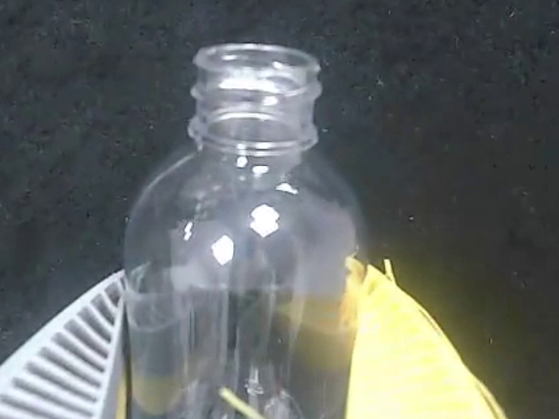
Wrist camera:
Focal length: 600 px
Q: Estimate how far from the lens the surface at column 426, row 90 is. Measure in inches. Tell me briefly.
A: The surface at column 426, row 90 sits about 8.2 inches away.
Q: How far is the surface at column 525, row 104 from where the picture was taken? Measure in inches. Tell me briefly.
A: Around 8.6 inches.
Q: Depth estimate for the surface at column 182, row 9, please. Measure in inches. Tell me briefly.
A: About 7.3 inches.
